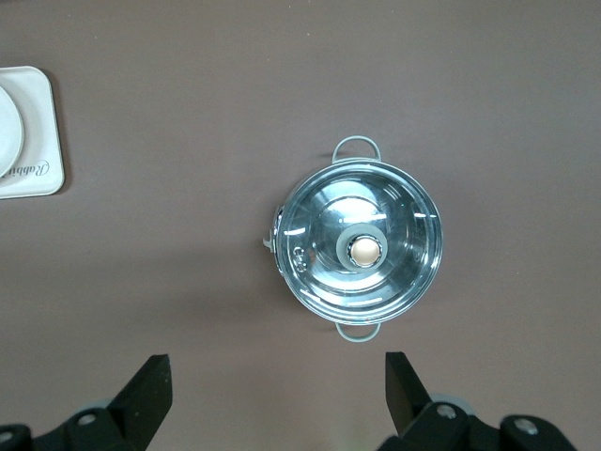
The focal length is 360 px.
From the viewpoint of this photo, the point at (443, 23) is 0.61 m away.
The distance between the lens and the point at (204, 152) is 0.64 m.
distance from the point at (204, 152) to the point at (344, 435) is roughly 0.59 m
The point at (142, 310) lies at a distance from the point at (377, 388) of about 0.47 m.
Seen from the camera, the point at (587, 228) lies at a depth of 0.65 m.
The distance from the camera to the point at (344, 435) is 0.70 m.
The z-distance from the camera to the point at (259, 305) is 0.67 m.
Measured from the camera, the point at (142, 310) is 0.67 m away.
